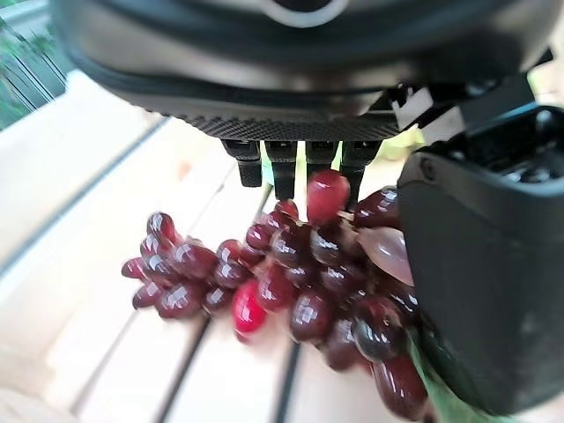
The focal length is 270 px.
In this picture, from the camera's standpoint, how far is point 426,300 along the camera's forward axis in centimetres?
7.7

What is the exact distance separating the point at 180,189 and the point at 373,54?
270 mm

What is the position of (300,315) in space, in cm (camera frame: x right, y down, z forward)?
(0.1, 4.2, 11.8)

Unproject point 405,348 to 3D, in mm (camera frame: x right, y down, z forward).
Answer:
(37, 44, 92)

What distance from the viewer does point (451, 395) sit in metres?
0.09

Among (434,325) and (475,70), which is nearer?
(475,70)

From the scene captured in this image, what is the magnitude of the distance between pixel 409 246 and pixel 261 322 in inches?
3.71

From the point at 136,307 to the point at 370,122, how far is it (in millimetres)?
175

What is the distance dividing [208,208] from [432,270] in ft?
0.68

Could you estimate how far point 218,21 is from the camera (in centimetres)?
4.1

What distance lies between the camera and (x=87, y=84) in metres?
0.25

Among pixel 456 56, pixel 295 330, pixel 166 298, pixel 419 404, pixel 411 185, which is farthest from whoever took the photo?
pixel 166 298

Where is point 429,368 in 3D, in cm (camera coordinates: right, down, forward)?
(4.4, 5.0, 9.0)

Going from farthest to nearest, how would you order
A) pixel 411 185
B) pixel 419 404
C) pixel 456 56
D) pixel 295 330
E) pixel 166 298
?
1. pixel 166 298
2. pixel 295 330
3. pixel 419 404
4. pixel 411 185
5. pixel 456 56

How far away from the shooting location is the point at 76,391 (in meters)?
0.16

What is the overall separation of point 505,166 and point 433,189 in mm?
13

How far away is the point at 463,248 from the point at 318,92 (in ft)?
0.14

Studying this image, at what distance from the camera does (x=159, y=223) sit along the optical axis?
7.06 inches

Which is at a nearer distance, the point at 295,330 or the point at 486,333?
the point at 486,333

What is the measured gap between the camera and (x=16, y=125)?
0.21 meters

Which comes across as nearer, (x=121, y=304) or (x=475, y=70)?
(x=475, y=70)

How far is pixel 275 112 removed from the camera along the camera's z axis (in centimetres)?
5.9

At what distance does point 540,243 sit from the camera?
0.150ft
